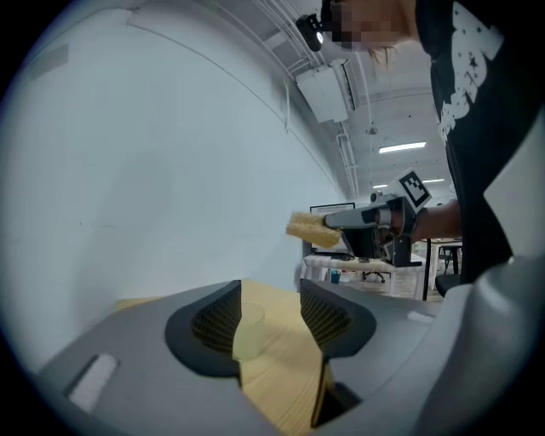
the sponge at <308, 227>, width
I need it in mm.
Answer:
approx. 47 mm
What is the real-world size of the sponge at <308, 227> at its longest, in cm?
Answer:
approx. 8.4 cm
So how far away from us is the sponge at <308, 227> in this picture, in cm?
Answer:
approx. 19.8 cm
